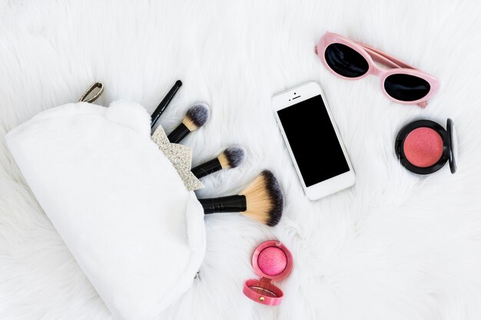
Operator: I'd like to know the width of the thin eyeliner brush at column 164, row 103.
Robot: 0.8 cm.
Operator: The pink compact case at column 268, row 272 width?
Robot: 3.9 cm.
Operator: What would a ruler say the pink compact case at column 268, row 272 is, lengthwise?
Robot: 7.0 cm.
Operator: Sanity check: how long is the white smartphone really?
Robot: 12.3 cm.
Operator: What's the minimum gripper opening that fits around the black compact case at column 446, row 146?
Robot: 5.7 cm.
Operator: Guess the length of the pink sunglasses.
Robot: 13.5 cm.
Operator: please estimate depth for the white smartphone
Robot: 65.7 cm.
